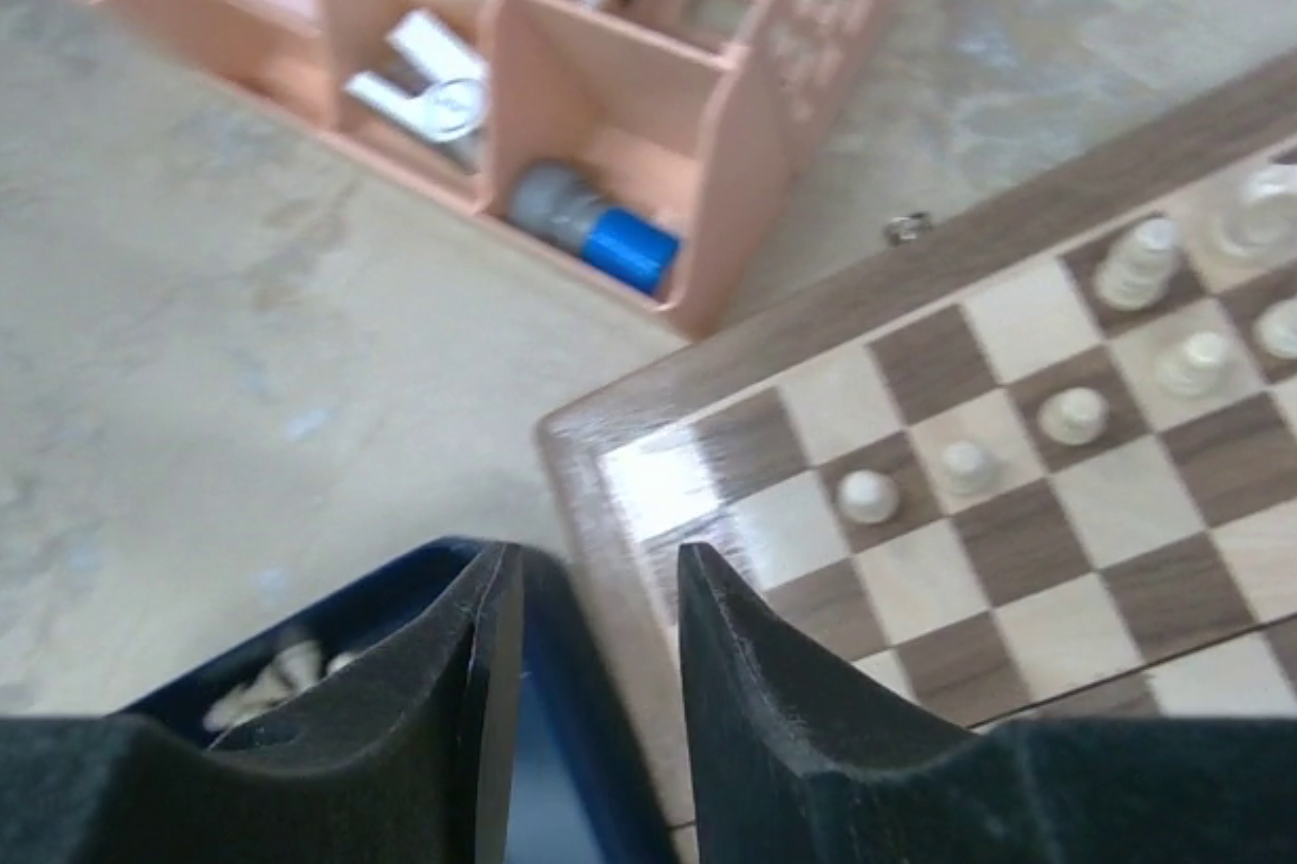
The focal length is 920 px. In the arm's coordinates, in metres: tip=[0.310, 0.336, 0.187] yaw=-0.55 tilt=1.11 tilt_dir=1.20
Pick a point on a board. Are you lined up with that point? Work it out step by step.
Board: at (1209, 567)
Spot straight below the gripper: (784, 599)
Offset right in the image: about 0.121 m
Offset up in the image: about 0.005 m
Image right, in the arm's axes = (cos(yaw), sin(yaw)) = (cos(-0.55), sin(-0.55)) = (0.853, -0.523)
Image up, in the arm's axes = (-sin(yaw), cos(yaw)) = (0.523, 0.853)
Move = offset right * image right + offset up * image up = 0.121 * (0.853, -0.523) + 0.005 * (0.523, 0.853) = (0.106, -0.059) m
Target = tip + move = (0.310, 0.336) + (0.106, -0.059) = (0.416, 0.277) m
Length of the move = sqrt(0.106^2 + (-0.059)^2) = 0.121 m
Lined up (within 0.02 m)? 0.121 >= 0.02, so no
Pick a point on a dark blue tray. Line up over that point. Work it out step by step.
Dark blue tray: at (600, 841)
Spot straight below the gripper: (784, 599)
Offset right in the image: about -0.048 m
Offset up in the image: about -0.073 m
Image right, in the arm's axes = (cos(yaw), sin(yaw)) = (cos(-0.55), sin(-0.55)) = (0.853, -0.523)
Image up, in the arm's axes = (-sin(yaw), cos(yaw)) = (0.523, 0.853)
Move = offset right * image right + offset up * image up = -0.048 * (0.853, -0.523) + (-0.073) * (0.523, 0.853) = (-0.079, -0.037) m
Target = tip + move = (0.310, 0.336) + (-0.079, -0.037) = (0.231, 0.299) m
Length of the move = sqrt((-0.079)^2 + (-0.037)^2) = 0.087 m
Lined up to begin with (within 0.02 m)? 0.087 >= 0.02, so no
